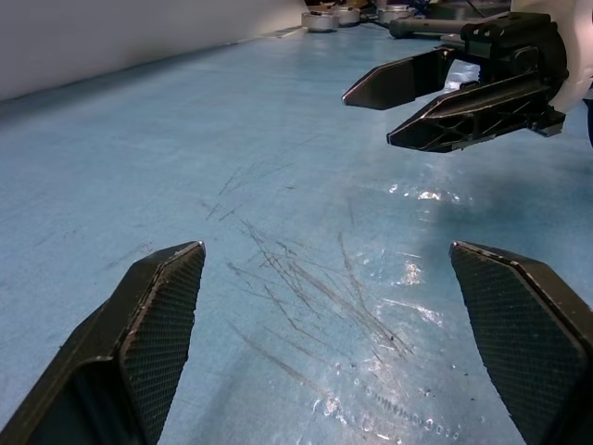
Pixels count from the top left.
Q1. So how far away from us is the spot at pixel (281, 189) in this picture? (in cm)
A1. ~26.4 centimetres.

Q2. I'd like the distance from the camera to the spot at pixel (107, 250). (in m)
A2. ~0.213 metres.

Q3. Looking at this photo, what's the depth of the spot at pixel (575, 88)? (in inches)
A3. ~7.2 inches.

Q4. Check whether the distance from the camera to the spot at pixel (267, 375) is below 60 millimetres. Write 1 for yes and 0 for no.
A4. 0

